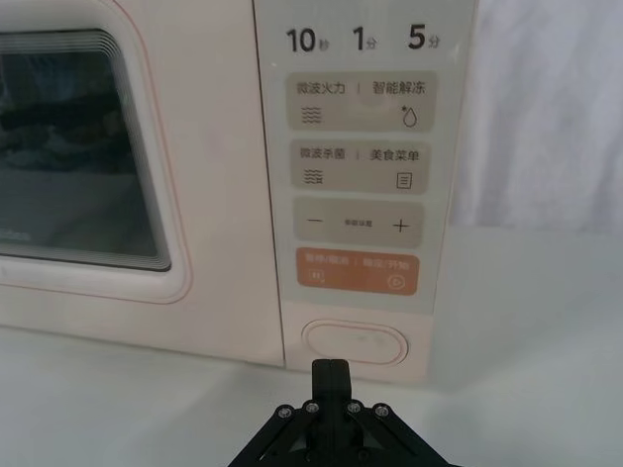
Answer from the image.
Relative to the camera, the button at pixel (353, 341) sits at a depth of 21.1cm.
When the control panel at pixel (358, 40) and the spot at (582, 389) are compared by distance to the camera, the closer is the control panel at pixel (358, 40).
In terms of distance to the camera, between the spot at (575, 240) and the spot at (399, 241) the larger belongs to the spot at (575, 240).
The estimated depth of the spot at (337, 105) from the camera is 15.3cm.
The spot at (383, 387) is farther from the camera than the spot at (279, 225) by 5.0cm.
